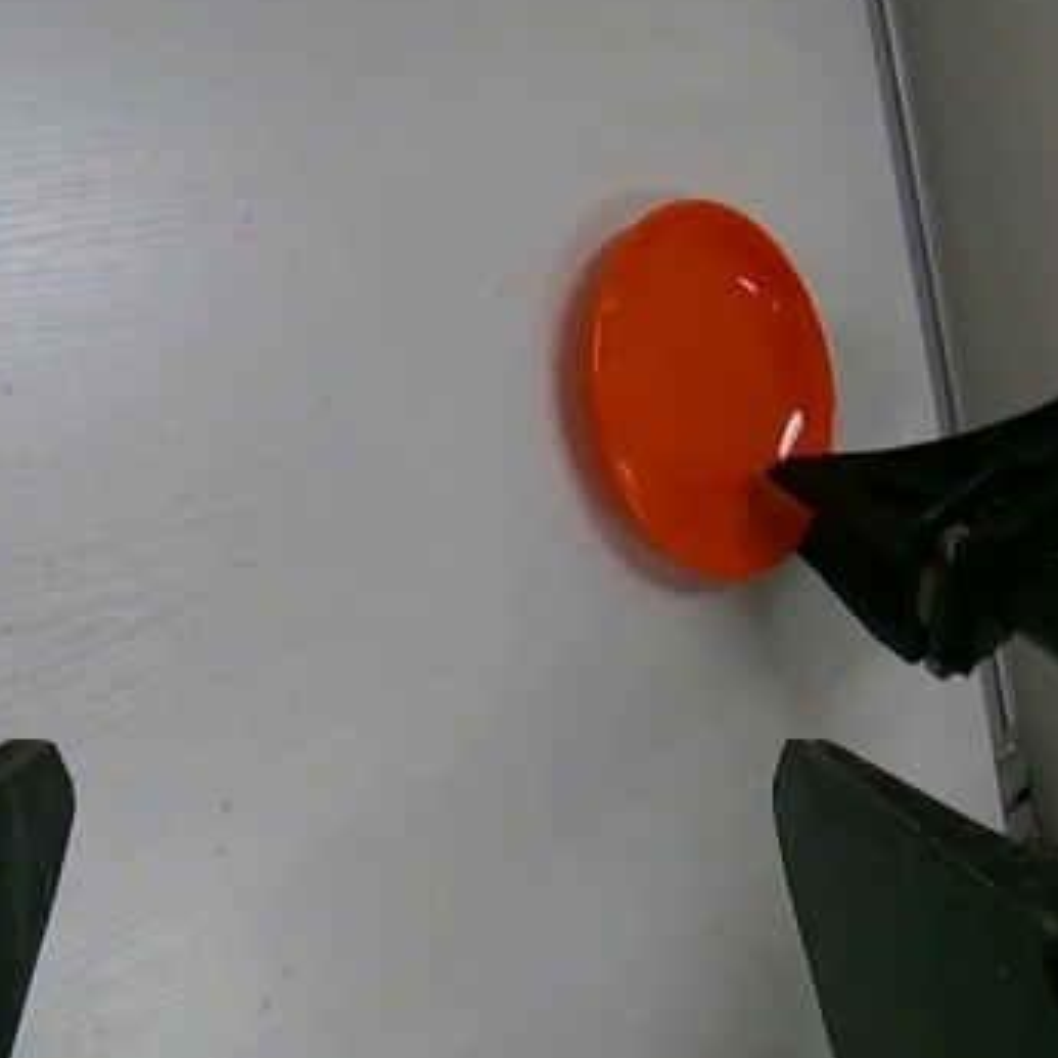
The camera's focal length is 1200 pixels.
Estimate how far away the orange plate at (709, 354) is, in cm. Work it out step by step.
Real span ≈ 14.8 cm
Opposite edges: (711, 203), (711, 575)
Span in pixels = 575 − 203 = 372 px
Depth = focal length × real span / span in pixels = 1200 × 14.8 / 372 = 47.7 cm
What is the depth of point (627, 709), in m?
0.46
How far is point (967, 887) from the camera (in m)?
0.10
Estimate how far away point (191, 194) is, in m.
0.35
